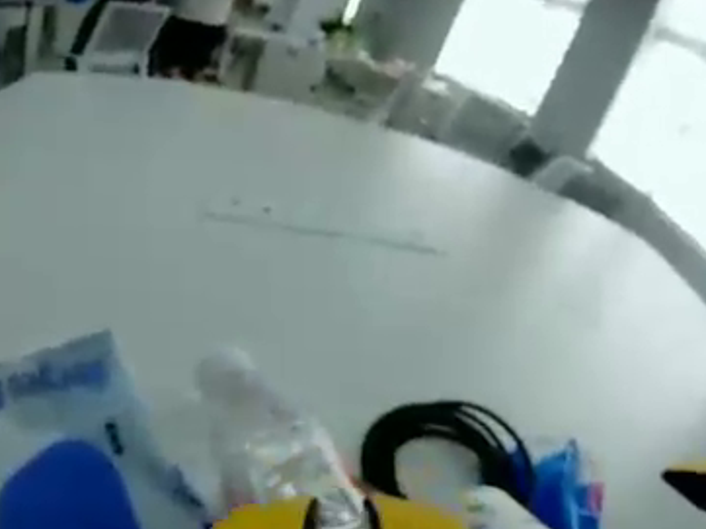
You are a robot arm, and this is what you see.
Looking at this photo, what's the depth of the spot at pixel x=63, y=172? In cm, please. ~36.0 cm.
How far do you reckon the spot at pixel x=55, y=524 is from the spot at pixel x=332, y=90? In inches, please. ~129.3 in.
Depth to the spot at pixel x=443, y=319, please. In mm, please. ~378 mm.
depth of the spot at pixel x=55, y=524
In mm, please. ~116 mm.
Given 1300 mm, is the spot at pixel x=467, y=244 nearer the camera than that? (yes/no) Yes.
